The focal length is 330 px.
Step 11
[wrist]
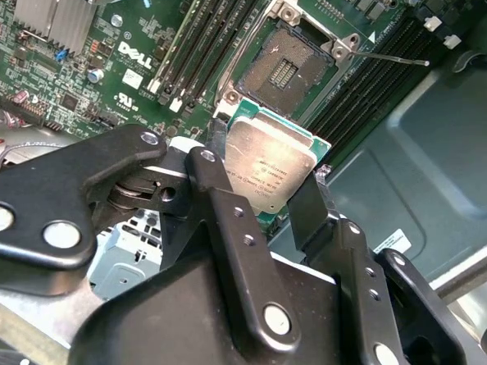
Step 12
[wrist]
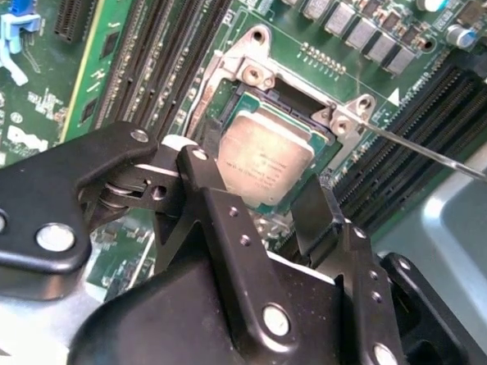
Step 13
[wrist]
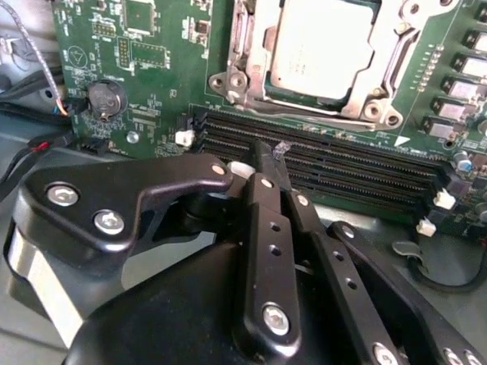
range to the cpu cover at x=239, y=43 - 15.7 cm
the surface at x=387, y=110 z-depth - 16.5 cm
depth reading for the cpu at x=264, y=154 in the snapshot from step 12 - 15.3 cm
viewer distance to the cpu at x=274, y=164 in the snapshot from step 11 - 14.5 cm
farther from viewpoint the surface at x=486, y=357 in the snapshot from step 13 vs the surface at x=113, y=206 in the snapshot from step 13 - the surface at x=486, y=357 in the snapshot from step 13
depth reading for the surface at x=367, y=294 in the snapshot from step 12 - 8.6 cm
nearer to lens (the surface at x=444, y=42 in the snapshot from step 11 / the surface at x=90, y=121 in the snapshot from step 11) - the surface at x=444, y=42 in the snapshot from step 11
